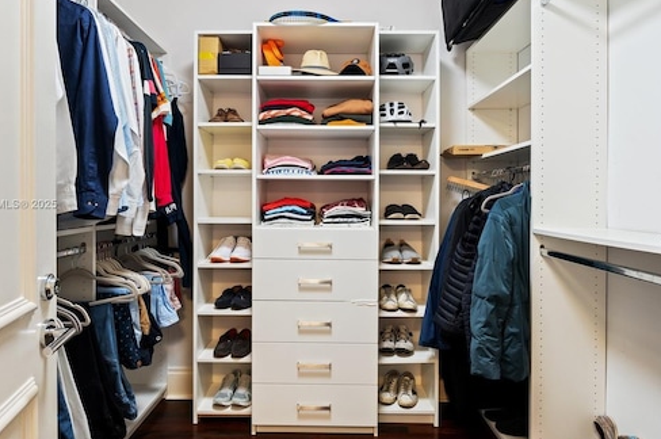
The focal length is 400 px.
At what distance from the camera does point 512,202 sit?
60.7 inches

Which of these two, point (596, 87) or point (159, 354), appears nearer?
point (596, 87)

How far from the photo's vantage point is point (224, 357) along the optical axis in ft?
6.57

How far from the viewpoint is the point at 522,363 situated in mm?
1482

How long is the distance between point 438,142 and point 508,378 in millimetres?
1087

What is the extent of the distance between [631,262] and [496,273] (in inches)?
16.9

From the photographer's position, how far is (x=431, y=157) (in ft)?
6.80

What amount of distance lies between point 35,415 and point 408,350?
162 cm

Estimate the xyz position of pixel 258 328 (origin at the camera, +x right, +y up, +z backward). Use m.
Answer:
(-0.35, -0.52, -1.91)

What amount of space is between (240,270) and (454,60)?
1724mm

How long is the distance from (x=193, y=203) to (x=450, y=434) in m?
1.77

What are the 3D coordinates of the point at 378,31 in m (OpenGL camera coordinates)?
(0.23, 0.92, -1.91)

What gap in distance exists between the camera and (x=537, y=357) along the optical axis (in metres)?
1.50

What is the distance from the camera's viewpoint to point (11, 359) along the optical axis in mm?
691

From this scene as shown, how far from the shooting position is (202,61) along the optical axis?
77.1 inches

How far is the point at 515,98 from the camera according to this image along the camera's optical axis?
1981mm

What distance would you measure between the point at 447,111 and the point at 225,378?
194 cm

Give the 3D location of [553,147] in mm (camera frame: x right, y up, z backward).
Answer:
(798, 263, -1442)

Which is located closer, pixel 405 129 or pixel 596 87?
pixel 596 87

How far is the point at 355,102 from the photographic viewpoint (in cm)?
197
